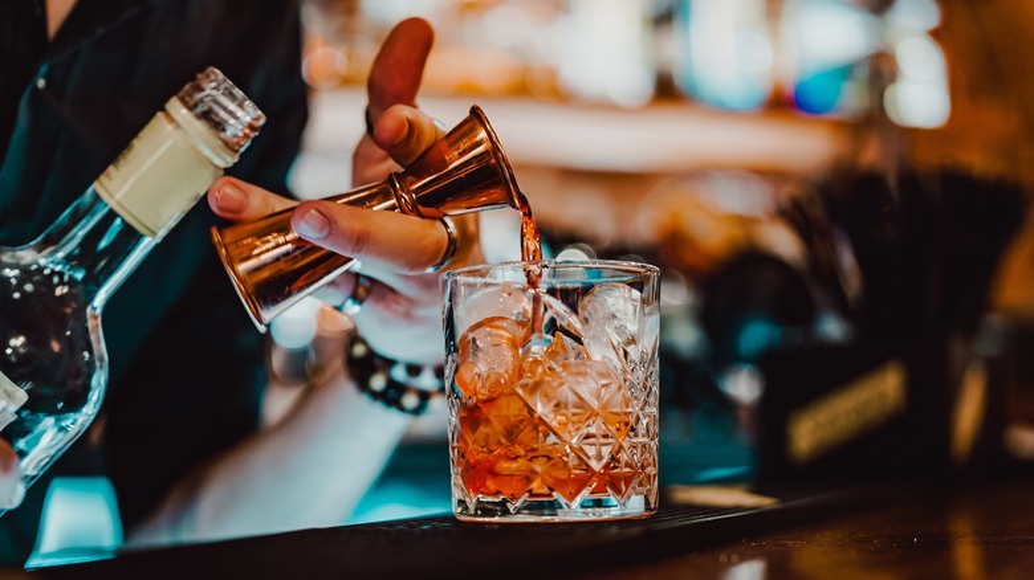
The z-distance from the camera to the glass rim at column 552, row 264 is 597 millimeters.
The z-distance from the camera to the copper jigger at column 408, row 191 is 624 millimeters.
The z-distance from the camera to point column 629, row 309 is 605 millimeters.
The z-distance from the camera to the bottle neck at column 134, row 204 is 577 millimeters.
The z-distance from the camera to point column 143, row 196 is 575 millimeters.
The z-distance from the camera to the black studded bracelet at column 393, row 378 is 814 millimeters.
